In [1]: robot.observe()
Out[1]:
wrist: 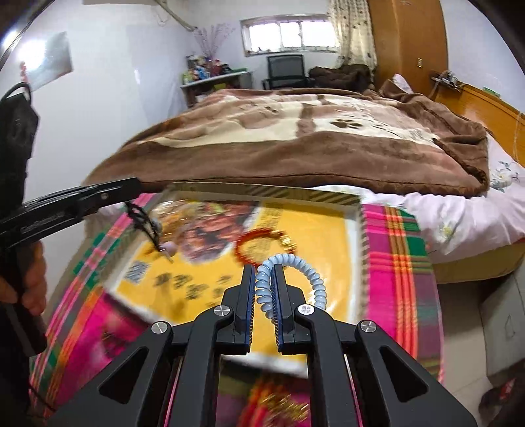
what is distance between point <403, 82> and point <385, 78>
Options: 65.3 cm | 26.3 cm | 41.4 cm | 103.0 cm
41.4 cm
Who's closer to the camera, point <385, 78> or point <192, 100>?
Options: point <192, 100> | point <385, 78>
point <385, 78>
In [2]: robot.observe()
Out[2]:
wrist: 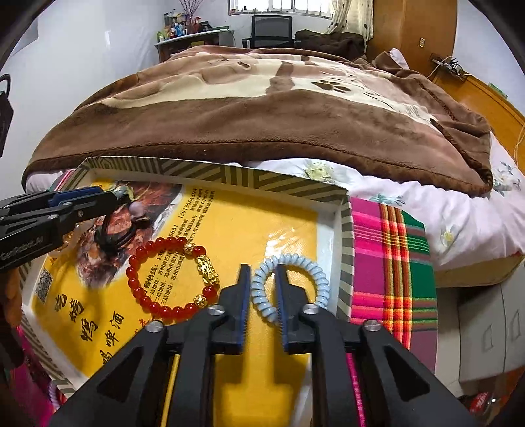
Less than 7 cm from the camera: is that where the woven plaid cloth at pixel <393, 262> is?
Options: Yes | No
No
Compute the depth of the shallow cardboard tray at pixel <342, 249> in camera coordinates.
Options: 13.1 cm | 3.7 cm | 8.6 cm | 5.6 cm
13.1 cm
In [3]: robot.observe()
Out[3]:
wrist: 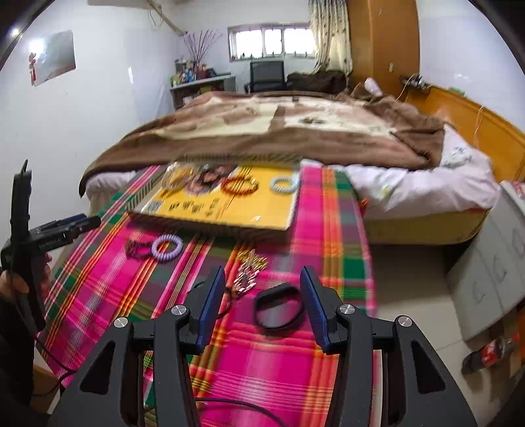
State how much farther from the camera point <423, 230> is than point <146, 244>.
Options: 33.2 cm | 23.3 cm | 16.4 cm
23.3 cm
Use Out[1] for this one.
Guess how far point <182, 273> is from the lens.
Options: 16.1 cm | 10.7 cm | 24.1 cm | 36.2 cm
24.1 cm
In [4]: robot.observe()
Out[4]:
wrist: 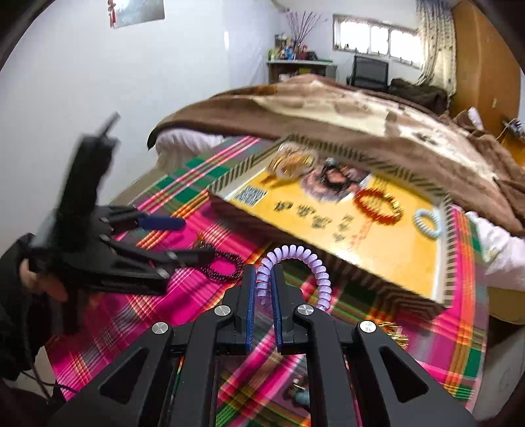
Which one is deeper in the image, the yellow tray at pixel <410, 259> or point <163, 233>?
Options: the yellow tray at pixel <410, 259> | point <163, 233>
point <163, 233>
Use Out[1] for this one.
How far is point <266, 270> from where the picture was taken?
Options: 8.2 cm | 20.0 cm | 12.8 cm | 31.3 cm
12.8 cm
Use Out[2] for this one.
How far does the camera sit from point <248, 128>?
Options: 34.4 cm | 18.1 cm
34.4 cm
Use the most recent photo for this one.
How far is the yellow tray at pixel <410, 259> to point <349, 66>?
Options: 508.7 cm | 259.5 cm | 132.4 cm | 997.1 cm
259.5 cm
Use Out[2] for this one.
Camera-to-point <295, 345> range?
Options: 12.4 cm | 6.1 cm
6.1 cm
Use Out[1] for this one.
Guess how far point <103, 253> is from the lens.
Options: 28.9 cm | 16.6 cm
28.9 cm
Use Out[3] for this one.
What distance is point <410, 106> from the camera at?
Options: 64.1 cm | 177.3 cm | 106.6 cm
106.6 cm
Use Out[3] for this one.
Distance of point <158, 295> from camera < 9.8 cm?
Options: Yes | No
No
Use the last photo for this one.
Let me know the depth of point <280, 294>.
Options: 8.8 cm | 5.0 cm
8.8 cm
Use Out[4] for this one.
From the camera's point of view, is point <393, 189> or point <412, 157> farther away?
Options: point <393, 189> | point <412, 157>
point <412, 157>
